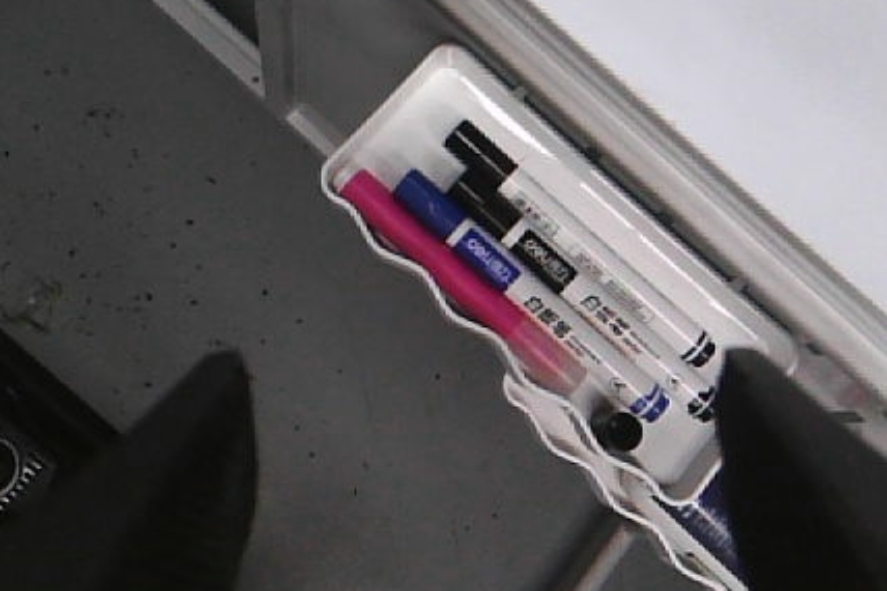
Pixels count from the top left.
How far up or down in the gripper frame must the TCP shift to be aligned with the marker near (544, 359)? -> down 15.6 centimeters
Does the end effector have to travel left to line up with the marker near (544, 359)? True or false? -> false
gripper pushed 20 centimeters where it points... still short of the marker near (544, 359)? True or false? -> true
